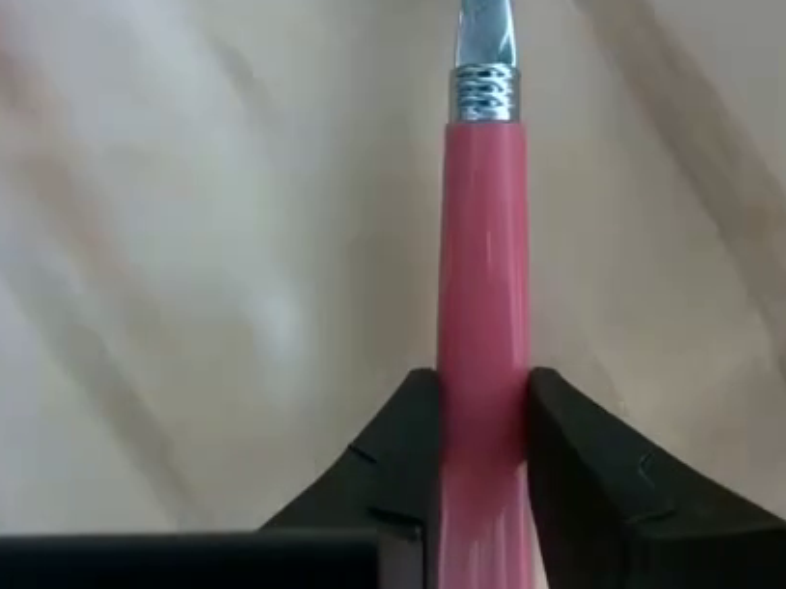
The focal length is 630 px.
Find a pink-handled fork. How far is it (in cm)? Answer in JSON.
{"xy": [479, 261], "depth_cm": 10.1}
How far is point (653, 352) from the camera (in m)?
0.13
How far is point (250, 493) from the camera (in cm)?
12.6
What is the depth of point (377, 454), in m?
0.07
